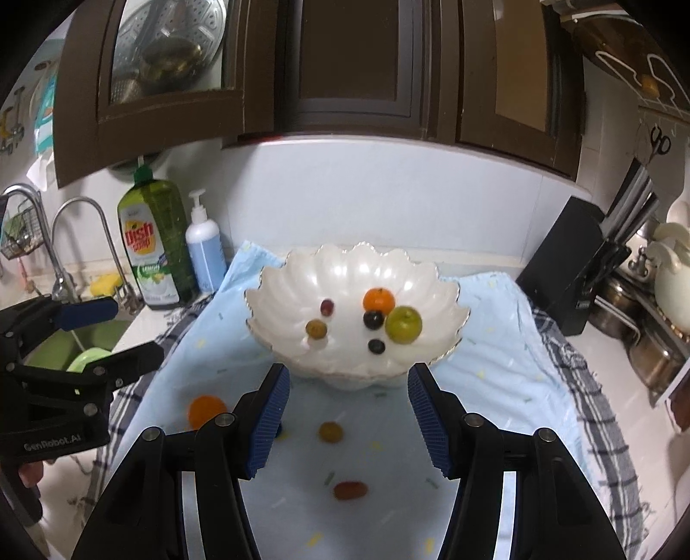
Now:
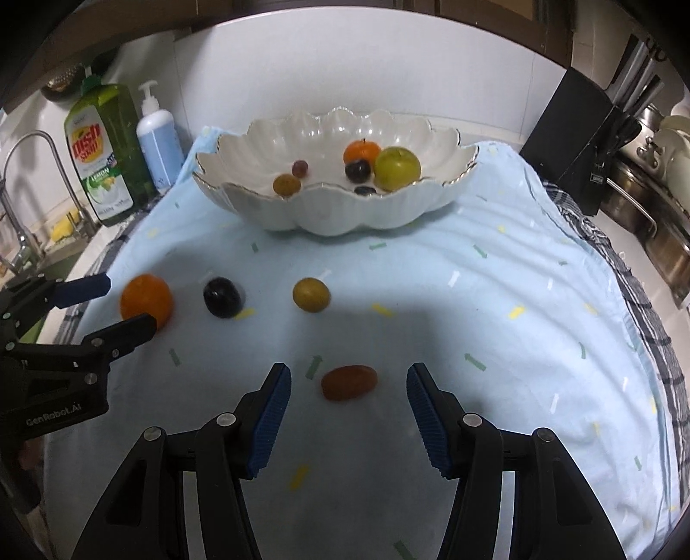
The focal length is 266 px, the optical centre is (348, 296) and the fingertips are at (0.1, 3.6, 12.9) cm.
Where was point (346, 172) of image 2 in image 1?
[364, 319]
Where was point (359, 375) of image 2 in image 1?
[359, 487]
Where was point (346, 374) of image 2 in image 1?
[351, 486]
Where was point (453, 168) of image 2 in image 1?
[448, 326]
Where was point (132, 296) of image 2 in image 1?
[199, 412]
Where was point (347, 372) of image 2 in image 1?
[351, 485]
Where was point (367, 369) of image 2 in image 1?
[364, 484]
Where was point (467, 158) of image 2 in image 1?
[459, 321]
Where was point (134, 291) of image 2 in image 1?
[201, 409]
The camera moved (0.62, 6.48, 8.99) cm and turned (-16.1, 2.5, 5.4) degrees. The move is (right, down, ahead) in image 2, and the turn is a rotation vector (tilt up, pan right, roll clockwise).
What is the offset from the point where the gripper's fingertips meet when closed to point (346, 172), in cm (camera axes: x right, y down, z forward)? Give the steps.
Match in image 1: (364, 319)
Lens distortion: too large to triangulate
Estimated depth ~ 27.0 cm
Right of the camera ~ -0.2 cm
Down from the camera ~ -13.5 cm
From the fingertips = (right, down, depth) - fingertips = (-0.2, -13.5, 27.0) - (0.1, 3.6, 12.9) = (-0.3, -17.1, 14.1) cm
Would the fingertips close on that exact spot? no
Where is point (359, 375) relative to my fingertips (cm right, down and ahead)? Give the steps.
Match in image 1: (359, 487)
Lens distortion: too large to triangulate
Estimated depth ~ 13.2 cm
Right of the camera ~ 0.5 cm
Down from the camera ~ 4.1 cm
From the fingertips = (right, down, depth) - fingertips = (0.5, 4.1, 13.2) - (0.1, 3.6, 12.9) = (0.4, 0.5, 0.3) cm
Would the fingertips close on that exact spot? yes
